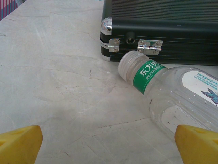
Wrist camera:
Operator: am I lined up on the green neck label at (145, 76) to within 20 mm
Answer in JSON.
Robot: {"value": false}
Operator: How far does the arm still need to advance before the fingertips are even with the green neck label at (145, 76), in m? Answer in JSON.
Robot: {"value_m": 0.065}
